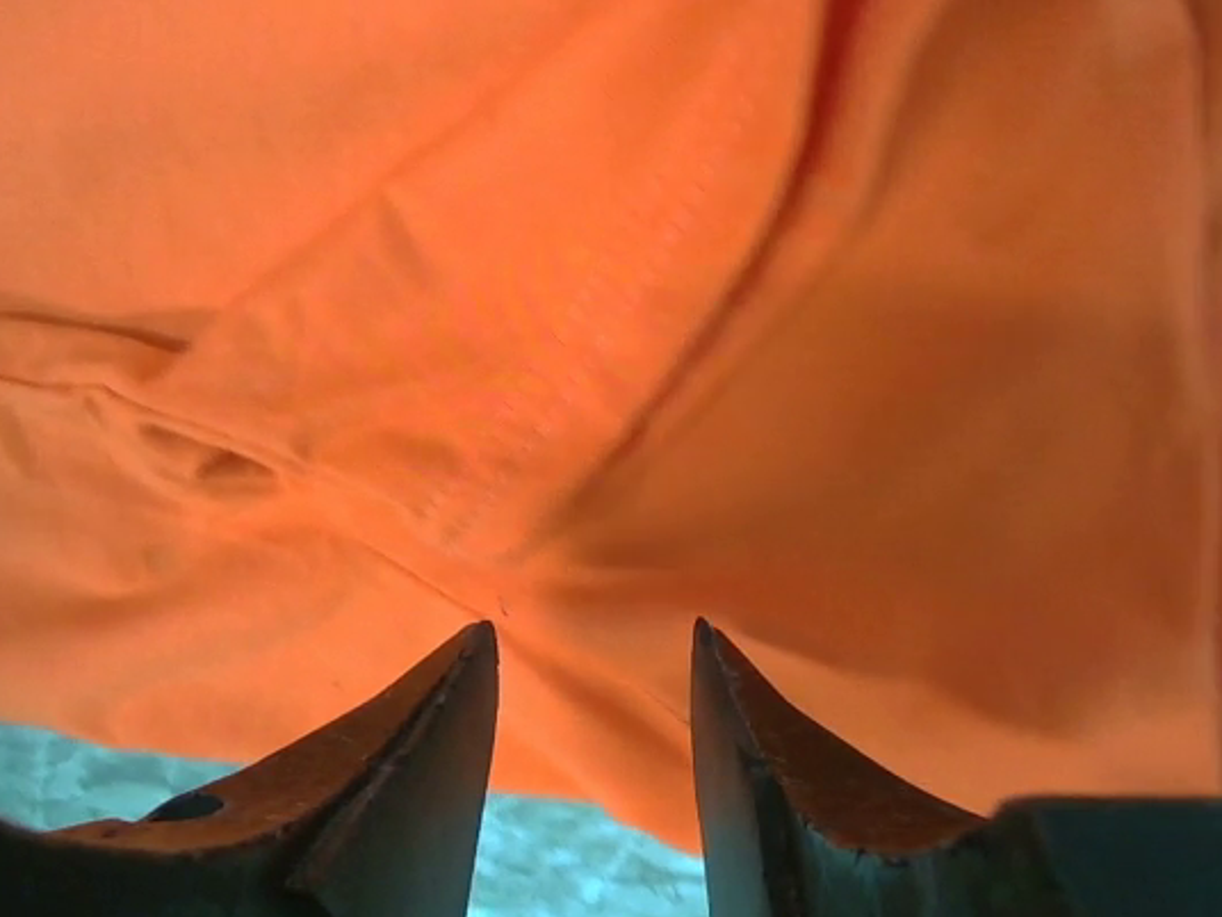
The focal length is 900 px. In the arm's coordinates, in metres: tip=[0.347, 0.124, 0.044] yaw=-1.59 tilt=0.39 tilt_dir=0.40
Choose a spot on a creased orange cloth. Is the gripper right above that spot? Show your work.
Creased orange cloth: pixel (561, 265)
Going straight down, the gripper lands at: (614, 573)
Offset right in the image ≈ -0.009 m
Offset up in the image ≈ 0.056 m
Image right, in the arm's axes = (cos(yaw), sin(yaw)) = (cos(-1.59), sin(-1.59)) = (-0.019, -1.000)
Image up, in the arm's axes = (-sin(yaw), cos(yaw)) = (1.000, -0.019)
Move = offset right × image right + offset up × image up = -0.009 × (-0.019, -1.000) + 0.056 × (1.000, -0.019) = (0.056, 0.008) m
New position = tip + move = (0.347, 0.124) + (0.056, 0.008) = (0.403, 0.132) m
Length of the move = √(0.056² + 0.008²) = 0.057 m
Lined up (within 0.02 m)? 0.057 ≥ 0.02, so no
